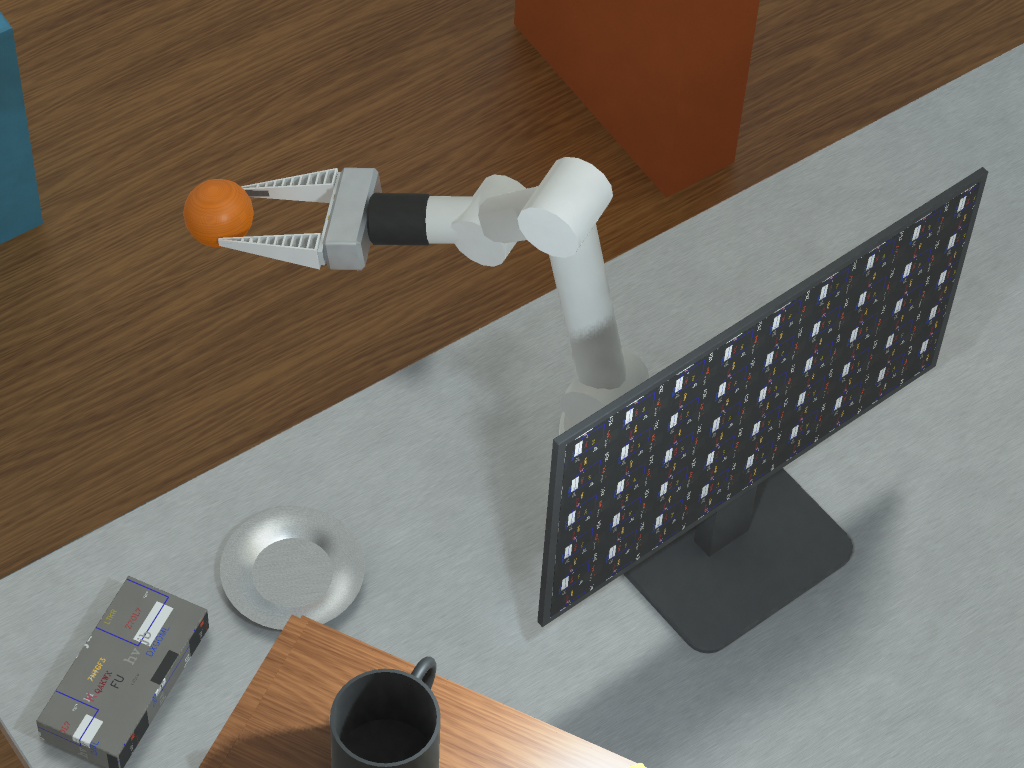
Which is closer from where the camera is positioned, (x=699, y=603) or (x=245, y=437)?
(x=699, y=603)

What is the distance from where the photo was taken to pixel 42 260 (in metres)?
4.25

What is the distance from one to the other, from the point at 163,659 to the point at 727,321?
2.480ft

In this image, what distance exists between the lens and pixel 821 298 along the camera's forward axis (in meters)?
2.76

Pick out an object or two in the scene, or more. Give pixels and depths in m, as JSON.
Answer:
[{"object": "monitor", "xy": [732, 428], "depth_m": 2.838}, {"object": "box", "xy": [123, 674], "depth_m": 2.927}]

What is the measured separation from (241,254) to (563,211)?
1.52 metres

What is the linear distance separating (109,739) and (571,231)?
2.233ft

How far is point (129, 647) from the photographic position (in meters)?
2.94

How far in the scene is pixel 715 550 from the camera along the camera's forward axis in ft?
10.05

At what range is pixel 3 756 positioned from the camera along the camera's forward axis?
12.441ft

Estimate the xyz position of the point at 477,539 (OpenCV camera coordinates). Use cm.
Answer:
(-3.7, 16.5, 307.7)

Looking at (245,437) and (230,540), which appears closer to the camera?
(230,540)

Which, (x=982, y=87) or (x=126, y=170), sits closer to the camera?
(x=982, y=87)

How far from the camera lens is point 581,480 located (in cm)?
269.3

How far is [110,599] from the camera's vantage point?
9.906ft

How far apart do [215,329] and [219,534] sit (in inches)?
45.47

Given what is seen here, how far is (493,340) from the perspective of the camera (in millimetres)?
3225

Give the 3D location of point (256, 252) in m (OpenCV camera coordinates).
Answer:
(-0.277, -0.143, 3.152)
